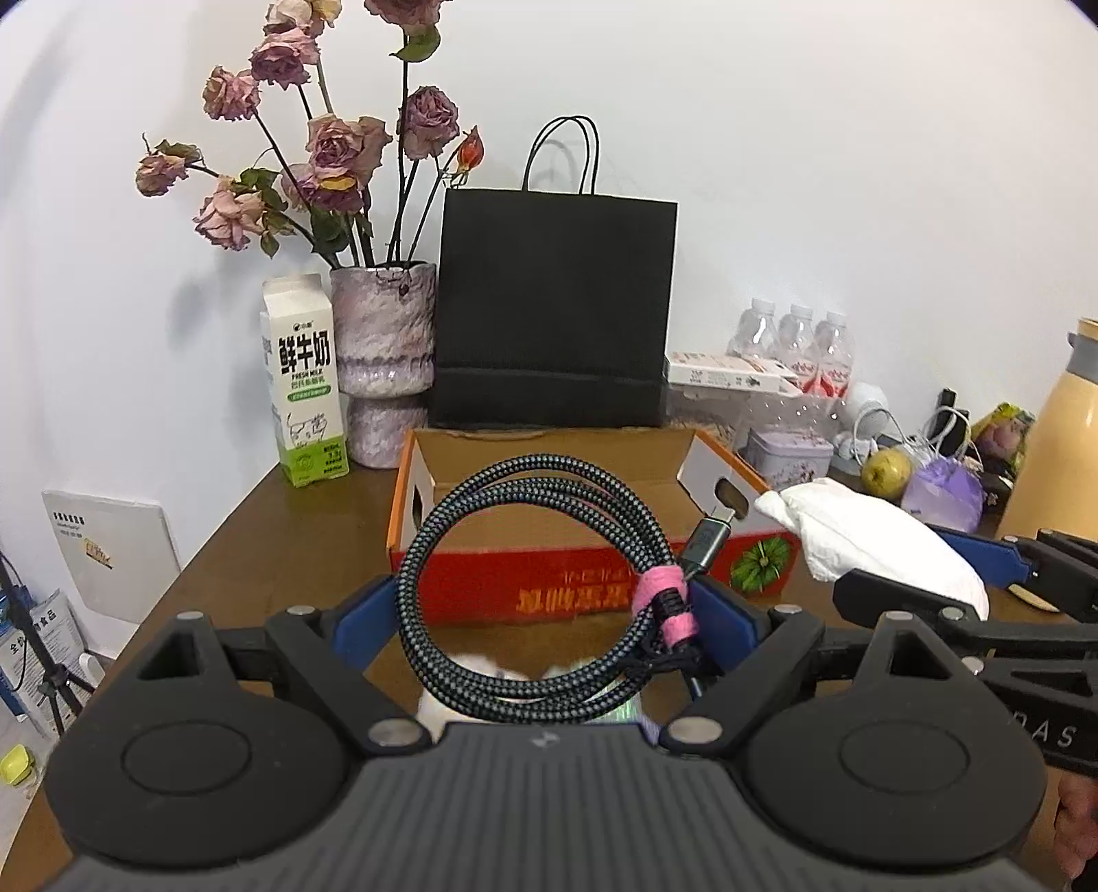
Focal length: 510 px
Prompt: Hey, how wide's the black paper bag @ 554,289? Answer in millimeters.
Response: 248

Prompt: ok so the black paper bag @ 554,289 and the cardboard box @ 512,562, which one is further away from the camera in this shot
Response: black paper bag

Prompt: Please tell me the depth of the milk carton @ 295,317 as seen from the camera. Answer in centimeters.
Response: 47.8

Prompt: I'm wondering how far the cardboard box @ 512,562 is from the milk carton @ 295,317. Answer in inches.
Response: 13.9

